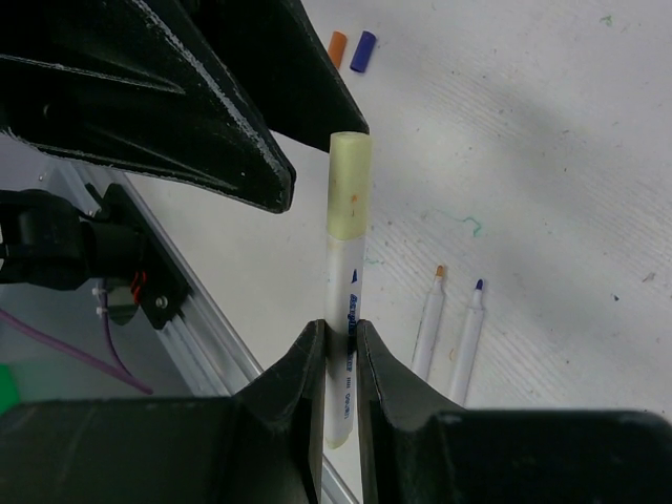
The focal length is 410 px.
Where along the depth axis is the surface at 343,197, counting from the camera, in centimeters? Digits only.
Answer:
12.0
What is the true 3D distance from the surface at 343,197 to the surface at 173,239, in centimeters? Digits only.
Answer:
40.3
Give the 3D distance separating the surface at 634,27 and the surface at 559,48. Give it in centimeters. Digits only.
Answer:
4.0
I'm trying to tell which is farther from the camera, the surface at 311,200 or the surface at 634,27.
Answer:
surface at 311,200
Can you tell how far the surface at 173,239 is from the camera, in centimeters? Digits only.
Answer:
47.2
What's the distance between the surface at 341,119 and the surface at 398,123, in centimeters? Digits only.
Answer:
20.5
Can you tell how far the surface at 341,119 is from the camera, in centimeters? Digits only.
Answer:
13.3
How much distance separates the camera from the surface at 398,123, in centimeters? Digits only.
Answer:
32.4
